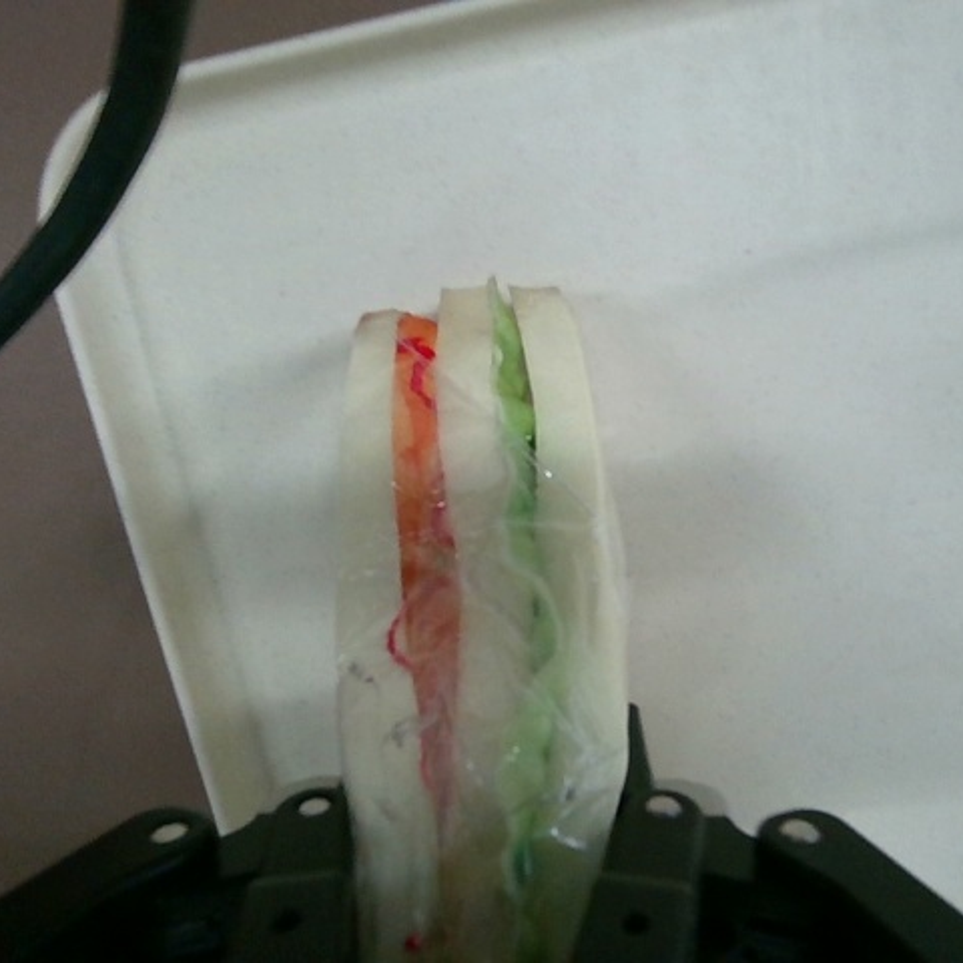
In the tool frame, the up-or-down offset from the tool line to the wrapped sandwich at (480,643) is 1.5 inches up.
